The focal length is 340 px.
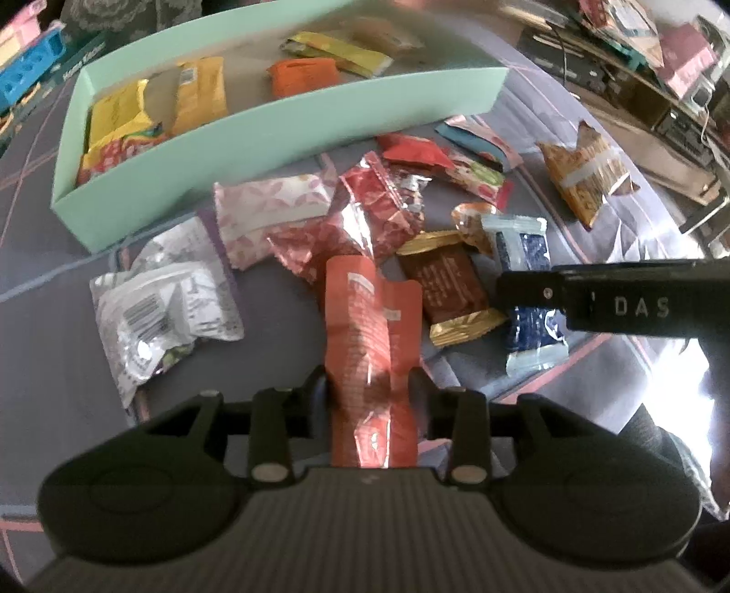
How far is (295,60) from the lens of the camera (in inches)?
10.07

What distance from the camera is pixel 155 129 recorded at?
211mm

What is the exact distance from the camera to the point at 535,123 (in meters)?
0.306

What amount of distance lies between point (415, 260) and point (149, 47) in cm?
36.6

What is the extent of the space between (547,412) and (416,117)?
25.4cm

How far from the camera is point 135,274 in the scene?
0.520ft

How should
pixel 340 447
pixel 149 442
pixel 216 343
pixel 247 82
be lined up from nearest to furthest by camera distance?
pixel 149 442 → pixel 340 447 → pixel 216 343 → pixel 247 82

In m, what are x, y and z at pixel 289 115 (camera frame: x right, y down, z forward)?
(-0.051, -0.114, 0.192)

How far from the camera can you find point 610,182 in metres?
0.217

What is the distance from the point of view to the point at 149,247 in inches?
6.76

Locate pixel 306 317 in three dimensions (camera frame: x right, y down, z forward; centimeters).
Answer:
(-3.3, 1.3, 18.1)

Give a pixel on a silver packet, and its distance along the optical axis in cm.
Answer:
(160, 314), 14.7 cm

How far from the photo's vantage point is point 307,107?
7.67 inches

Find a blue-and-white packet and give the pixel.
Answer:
[529,329]

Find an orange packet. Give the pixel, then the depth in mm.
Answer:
(369, 329), 150 mm

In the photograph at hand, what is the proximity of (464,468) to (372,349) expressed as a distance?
8.7 centimetres

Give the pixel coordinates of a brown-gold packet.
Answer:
[446, 292]

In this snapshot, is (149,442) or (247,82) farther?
(247,82)

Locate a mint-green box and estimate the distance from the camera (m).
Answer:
(292,122), 0.199 m

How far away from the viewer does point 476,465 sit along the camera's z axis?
63 millimetres

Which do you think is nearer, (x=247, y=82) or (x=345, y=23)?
(x=247, y=82)

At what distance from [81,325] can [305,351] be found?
0.150 metres
